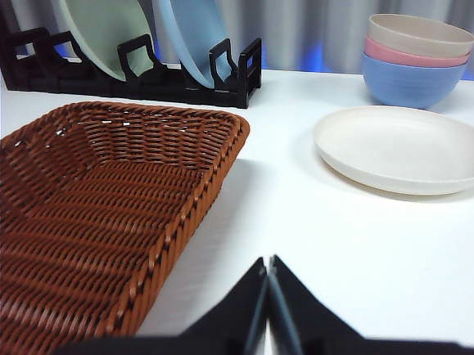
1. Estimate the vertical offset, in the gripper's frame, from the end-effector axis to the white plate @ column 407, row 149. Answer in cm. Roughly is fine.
4 centimetres down
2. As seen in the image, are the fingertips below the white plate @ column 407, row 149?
yes
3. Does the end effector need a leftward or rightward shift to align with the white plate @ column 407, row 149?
right
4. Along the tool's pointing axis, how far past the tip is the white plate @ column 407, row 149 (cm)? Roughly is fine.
about 33 centimetres
